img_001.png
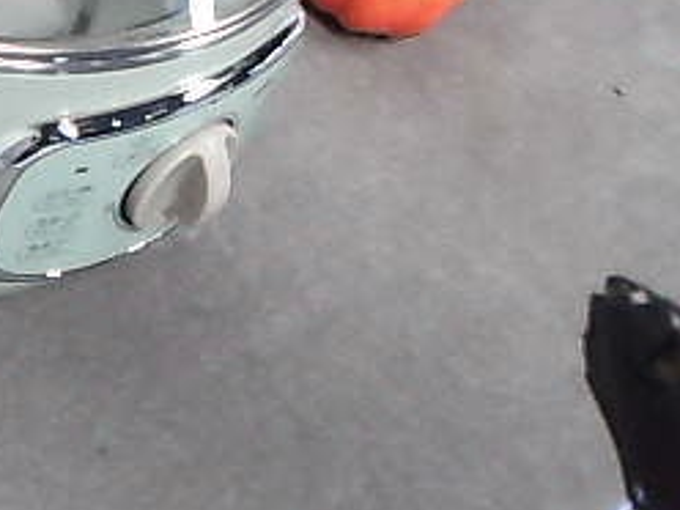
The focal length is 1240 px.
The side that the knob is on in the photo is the left.
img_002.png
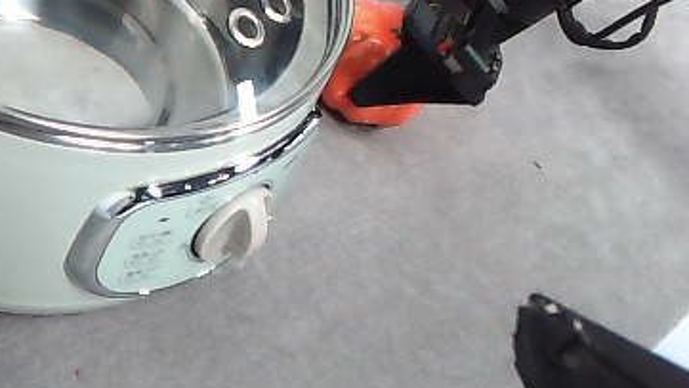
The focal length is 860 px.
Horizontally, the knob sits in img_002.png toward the left.
